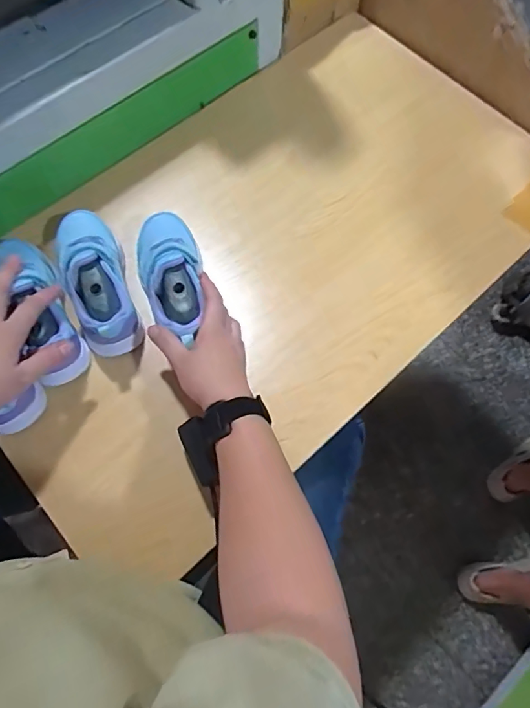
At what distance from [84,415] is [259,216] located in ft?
1.077

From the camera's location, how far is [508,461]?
125.0 cm

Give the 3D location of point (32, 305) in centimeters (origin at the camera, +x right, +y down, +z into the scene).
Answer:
(-23.6, -5.0, 48.6)

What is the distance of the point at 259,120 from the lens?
0.696 m

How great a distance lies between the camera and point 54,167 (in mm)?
605

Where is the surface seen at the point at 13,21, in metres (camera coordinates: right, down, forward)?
(-0.299, -0.394, 0.569)

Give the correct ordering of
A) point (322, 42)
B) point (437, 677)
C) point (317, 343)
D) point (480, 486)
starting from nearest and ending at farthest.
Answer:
1. point (317, 343)
2. point (322, 42)
3. point (437, 677)
4. point (480, 486)

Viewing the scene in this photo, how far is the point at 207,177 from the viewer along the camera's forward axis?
25.50 inches

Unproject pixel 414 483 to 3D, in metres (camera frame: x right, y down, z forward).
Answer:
(0.395, 0.341, 1.265)

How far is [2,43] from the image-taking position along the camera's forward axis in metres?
0.569

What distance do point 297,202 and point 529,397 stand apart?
1.045 metres

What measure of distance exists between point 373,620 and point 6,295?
108.8 centimetres

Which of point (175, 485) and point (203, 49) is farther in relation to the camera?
point (203, 49)

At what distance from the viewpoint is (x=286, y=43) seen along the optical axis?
0.726 metres

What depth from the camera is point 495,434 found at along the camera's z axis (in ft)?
4.250

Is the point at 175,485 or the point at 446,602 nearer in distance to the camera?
the point at 175,485

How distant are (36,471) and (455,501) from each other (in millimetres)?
1059

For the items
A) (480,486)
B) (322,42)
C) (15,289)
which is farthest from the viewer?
(480,486)

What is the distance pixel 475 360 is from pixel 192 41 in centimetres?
112.4

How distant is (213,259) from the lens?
602 millimetres

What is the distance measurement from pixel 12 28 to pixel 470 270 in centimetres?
63.0

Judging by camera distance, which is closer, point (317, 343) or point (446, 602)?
point (317, 343)

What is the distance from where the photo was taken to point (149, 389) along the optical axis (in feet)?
1.799
